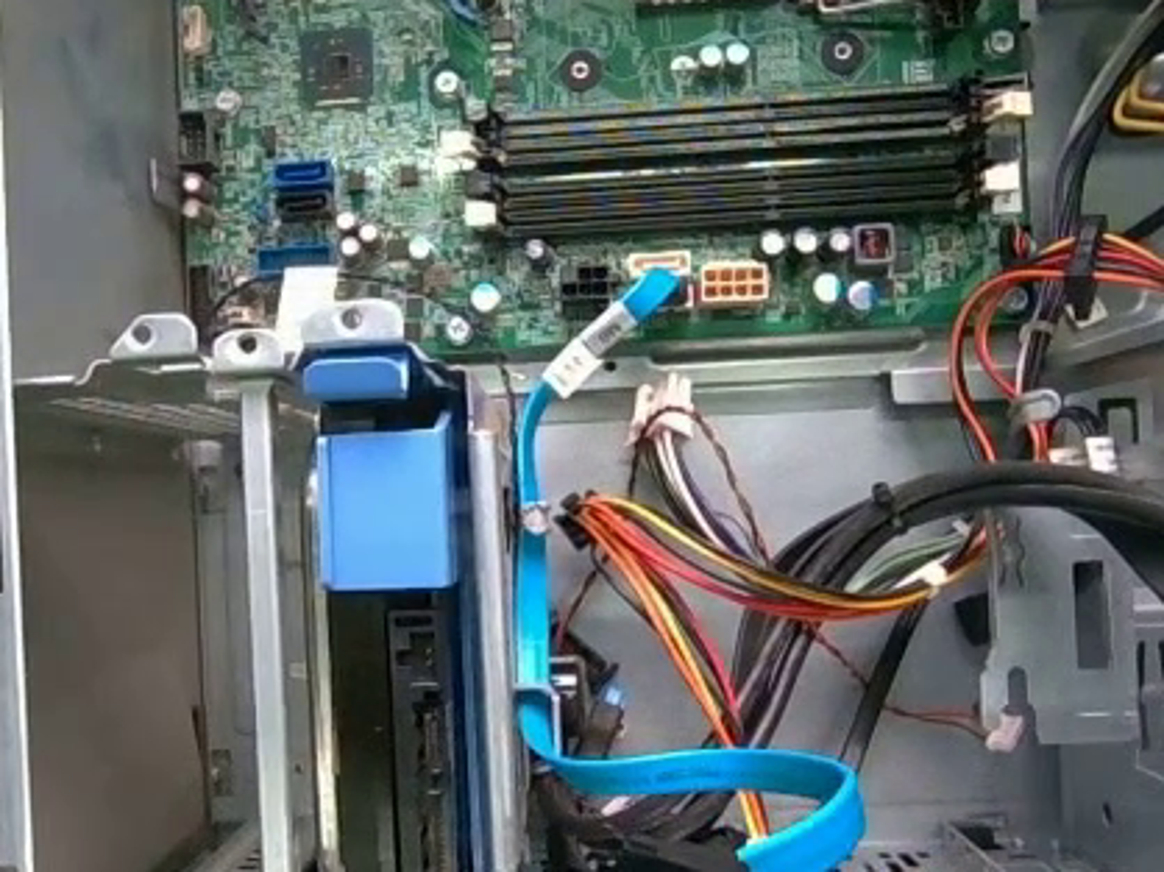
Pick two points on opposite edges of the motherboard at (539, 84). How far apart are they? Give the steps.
Actual size ≈ 24.3 cm
Edges: (182, 84), (1020, 84)
Size in pixels = 1020 − 182 = 838 px
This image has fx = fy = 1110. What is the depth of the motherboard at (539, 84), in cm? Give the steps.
Distance = focal length × actual size ÷ size in pixels = 1110 × 24.3 ÷ 838 = 32.2 cm
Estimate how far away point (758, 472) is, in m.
0.331
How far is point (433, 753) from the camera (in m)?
0.191
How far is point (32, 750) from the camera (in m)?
0.226
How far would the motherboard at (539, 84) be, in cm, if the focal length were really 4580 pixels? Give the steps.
Distance = focal length × actual size ÷ size in pixels = 4580 × 24.3 ÷ 838 = 132.8 cm
